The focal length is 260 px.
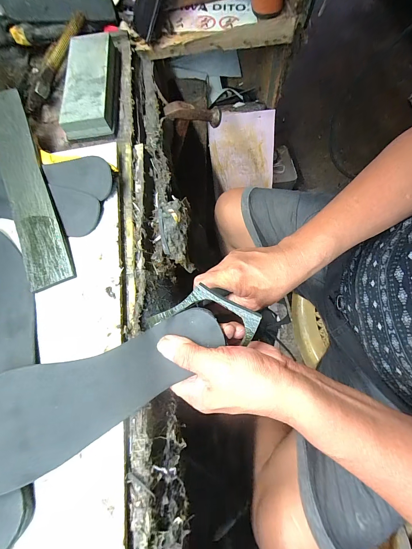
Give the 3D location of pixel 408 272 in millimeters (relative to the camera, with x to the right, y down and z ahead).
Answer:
(222, -3, 269)

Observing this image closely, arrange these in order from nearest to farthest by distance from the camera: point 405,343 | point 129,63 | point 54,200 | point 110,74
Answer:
point 405,343, point 54,200, point 110,74, point 129,63

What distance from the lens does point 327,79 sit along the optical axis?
4.561 feet

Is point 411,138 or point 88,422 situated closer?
point 88,422

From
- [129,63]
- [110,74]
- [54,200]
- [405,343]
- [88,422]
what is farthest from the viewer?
[129,63]

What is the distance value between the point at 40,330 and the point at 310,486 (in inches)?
16.01

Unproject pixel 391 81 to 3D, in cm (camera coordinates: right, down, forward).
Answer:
(95.5, -99.5, 123.4)

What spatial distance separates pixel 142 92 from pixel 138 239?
0.933ft

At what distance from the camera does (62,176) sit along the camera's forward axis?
1.017 feet

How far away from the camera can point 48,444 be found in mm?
219

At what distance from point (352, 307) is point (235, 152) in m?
0.519

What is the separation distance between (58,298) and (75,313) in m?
0.026

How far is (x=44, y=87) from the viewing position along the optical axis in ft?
1.213

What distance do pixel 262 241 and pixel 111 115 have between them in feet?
1.084

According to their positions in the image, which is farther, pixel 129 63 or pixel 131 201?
pixel 129 63

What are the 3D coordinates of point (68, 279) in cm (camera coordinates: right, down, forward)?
(-14.4, 0.4, 28.1)

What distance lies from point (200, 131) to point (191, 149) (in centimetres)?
5.2

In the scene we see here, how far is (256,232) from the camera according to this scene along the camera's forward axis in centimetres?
51.7

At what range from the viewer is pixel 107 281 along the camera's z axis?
0.279 metres

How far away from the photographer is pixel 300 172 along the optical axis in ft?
3.651

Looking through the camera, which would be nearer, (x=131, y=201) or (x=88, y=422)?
(x=88, y=422)

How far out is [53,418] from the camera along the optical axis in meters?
0.226

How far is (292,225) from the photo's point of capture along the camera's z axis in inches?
18.76
